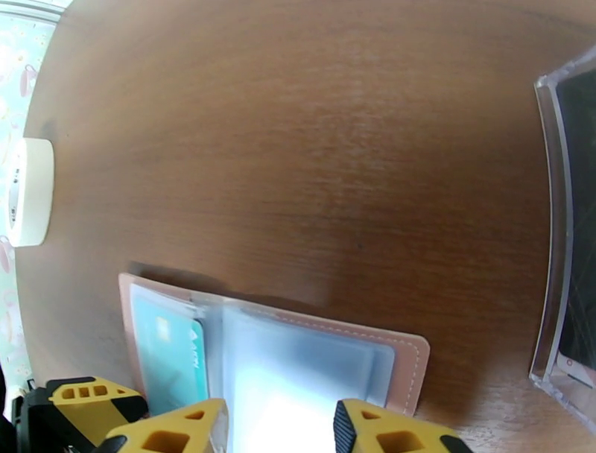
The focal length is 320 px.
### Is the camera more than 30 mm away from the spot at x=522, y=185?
Yes

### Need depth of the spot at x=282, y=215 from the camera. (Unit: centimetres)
11.8 cm

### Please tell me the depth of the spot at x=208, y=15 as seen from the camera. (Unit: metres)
0.131 m

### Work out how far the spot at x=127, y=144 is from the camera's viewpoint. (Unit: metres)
0.161 m

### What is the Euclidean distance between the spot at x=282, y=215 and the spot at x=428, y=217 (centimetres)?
5.3 cm

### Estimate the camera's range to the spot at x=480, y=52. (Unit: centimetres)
7.9 cm

